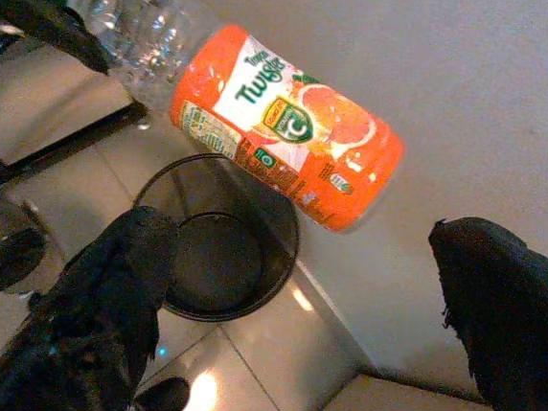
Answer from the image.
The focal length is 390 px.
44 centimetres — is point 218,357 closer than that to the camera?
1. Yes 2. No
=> 2
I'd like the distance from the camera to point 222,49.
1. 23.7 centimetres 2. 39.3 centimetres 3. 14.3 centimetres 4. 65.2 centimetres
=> 3
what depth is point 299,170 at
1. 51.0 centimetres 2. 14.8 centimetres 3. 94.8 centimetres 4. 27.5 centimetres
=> 2
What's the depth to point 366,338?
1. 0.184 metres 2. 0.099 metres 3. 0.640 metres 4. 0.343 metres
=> 3
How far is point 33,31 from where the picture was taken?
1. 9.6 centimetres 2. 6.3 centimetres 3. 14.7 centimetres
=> 3
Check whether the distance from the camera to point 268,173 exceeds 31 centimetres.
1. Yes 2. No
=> 2
